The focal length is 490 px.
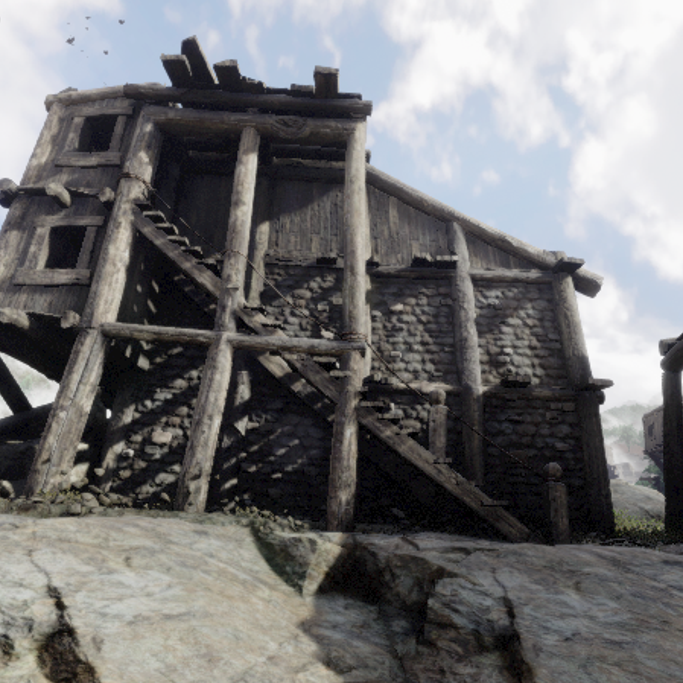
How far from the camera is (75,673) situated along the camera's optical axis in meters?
3.33

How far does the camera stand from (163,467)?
9839 mm

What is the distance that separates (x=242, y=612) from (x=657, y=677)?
3.47 m

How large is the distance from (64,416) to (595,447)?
33.0 ft

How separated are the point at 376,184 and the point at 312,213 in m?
1.82

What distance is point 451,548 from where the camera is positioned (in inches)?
231

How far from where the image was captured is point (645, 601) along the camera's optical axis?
15.2 feet

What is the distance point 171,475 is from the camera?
978 centimetres

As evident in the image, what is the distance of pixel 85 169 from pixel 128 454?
19.7 ft

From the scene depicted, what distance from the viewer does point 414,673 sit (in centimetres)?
464

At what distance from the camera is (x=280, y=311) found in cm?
1125

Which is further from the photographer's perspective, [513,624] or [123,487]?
[123,487]

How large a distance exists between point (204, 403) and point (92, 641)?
15.5 feet

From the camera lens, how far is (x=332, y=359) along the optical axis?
8.38 metres

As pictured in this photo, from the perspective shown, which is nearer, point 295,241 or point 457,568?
point 457,568

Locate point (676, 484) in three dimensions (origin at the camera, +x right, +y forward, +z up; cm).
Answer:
(827, 1210, -354)

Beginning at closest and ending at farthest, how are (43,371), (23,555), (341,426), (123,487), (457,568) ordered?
(23,555)
(457,568)
(341,426)
(123,487)
(43,371)

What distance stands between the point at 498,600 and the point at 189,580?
3.10 m

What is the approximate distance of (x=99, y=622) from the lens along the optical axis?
3.68 meters

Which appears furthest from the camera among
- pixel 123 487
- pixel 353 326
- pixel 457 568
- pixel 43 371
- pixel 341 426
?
pixel 43 371

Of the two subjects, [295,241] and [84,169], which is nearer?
[84,169]

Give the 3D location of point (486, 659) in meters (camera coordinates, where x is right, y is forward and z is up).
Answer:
(1.35, 4.49, -2.98)

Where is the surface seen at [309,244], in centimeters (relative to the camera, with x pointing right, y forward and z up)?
(-79, 1195, 237)
